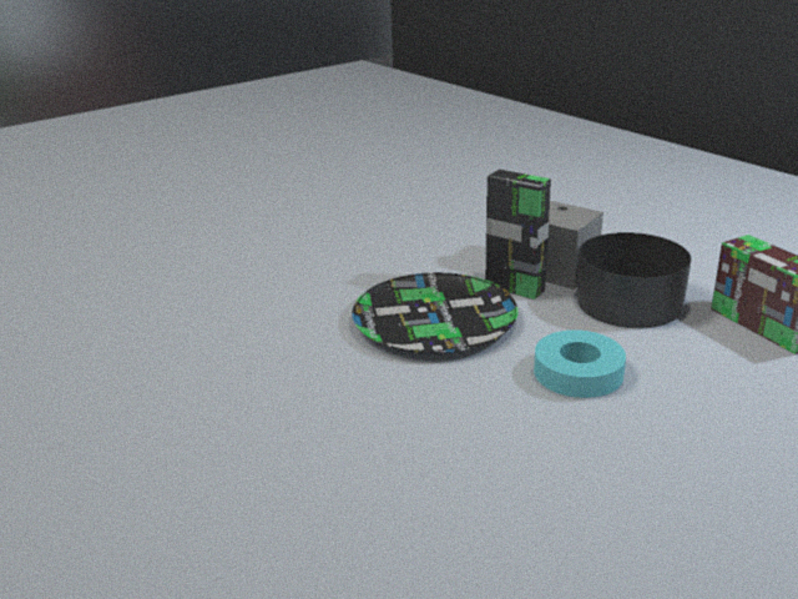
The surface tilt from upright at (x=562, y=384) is 0 deg.
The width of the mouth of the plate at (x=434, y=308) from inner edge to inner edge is 0.145 m.
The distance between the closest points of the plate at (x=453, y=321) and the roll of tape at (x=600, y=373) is 0.036 m.
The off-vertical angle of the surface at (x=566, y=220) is 89 deg.
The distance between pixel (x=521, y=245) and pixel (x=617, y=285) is 0.097 m.
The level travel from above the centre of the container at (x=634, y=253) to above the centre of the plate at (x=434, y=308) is 0.180 m.
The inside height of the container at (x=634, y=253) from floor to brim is 0.046 m.
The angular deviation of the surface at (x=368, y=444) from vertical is 90 deg.
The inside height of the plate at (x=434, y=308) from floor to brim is 0.008 m.
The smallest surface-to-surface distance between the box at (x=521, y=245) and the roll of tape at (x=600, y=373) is 0.090 m.
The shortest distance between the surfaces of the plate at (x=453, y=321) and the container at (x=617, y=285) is 0.059 m.
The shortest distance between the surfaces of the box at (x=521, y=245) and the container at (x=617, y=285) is 0.030 m.
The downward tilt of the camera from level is 28 deg.
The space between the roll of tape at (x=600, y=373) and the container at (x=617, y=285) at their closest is 0.049 m.
